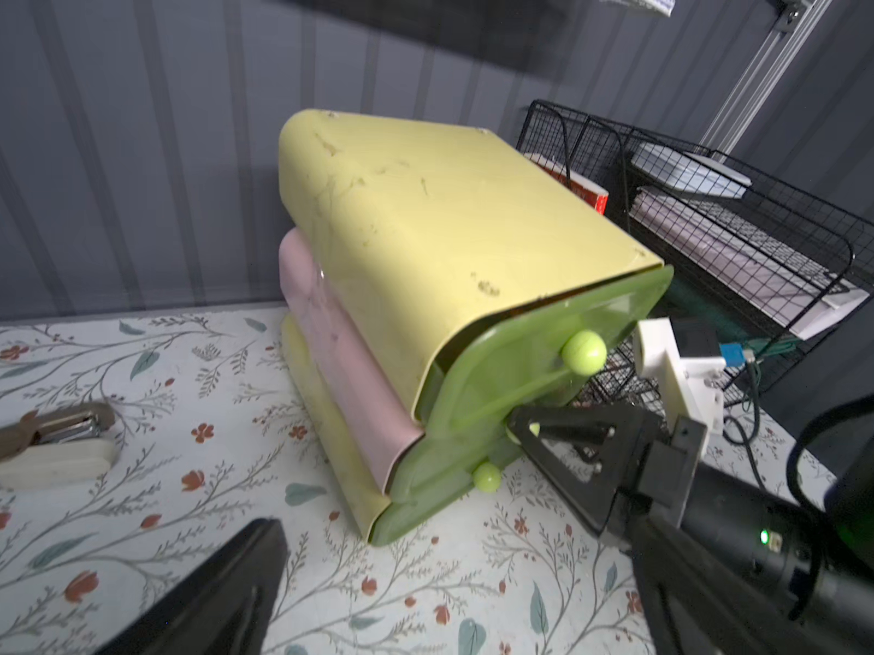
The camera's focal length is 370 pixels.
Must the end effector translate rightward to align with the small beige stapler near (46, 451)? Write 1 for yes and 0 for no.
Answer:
0
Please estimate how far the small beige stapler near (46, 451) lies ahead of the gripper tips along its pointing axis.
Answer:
The small beige stapler near (46, 451): 122 mm.
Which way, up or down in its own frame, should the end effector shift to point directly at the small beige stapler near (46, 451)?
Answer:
You'd move down.
